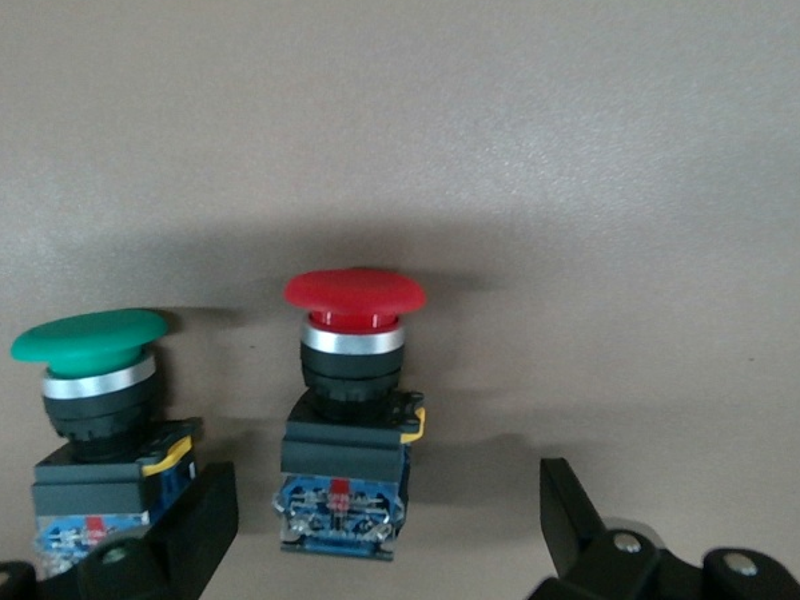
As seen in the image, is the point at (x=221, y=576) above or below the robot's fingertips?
In the image, the point at (x=221, y=576) is below the robot's fingertips.
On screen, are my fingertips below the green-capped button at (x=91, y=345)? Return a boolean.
True.
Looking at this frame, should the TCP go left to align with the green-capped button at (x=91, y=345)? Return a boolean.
True
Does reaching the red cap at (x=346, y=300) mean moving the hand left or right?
I'm going with left.
